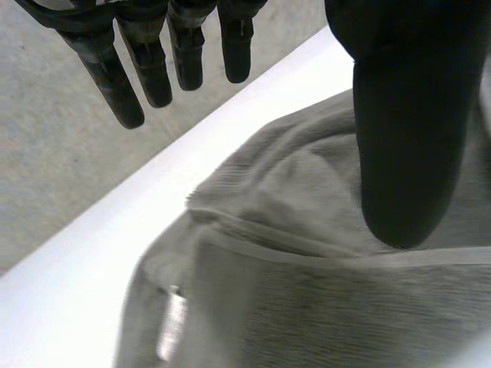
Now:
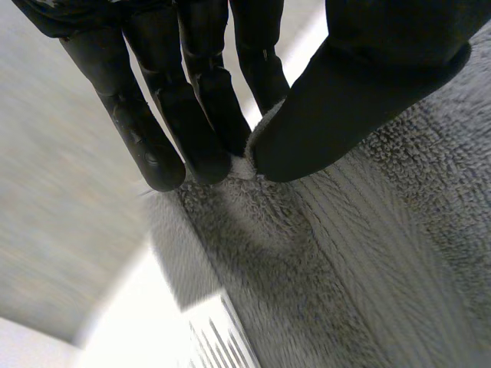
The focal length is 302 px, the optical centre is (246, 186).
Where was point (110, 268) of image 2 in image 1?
[34, 256]
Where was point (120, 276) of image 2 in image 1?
[40, 267]
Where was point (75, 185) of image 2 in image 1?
[19, 171]
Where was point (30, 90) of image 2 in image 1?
out of view
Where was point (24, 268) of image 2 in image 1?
out of view
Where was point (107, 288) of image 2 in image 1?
[23, 275]
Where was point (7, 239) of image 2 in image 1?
out of view
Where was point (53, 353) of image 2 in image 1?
out of view
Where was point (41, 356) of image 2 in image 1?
out of view
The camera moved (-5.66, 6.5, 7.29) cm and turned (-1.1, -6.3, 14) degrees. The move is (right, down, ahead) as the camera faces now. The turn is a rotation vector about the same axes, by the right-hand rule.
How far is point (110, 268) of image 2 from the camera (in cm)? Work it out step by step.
In image 1: (34, 256)
Lens distortion: small
With the camera's turn undone = (34, 256) rotated by (1.1, 6.3, -14) degrees = (101, 288)
Parallax in y = 288 - 268 = 20 px
Pixels from centre = 288 - 186 = 102 px
Depth = (focal length * move down - pixels from centre * move ahead) / parallax = (302 * 6.5 - 102 * 7.29) / 20 = (1963 - 743.58) / 20 = 1219.42 / 20 = 61.0 cm
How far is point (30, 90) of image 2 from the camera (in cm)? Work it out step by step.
In image 1: out of view, so can't triangulate
Depth: about 52.8 cm
